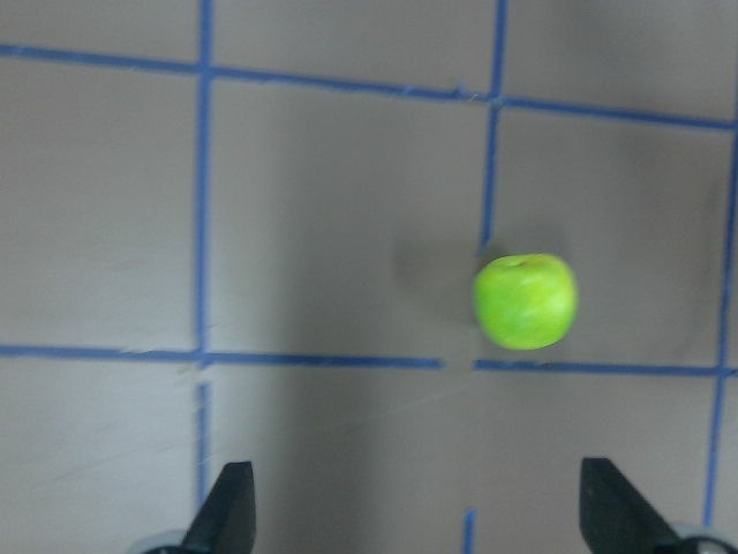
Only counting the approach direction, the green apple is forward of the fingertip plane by 255 millimeters.
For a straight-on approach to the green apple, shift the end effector 102 millimeters to the right and 18 millimeters up.
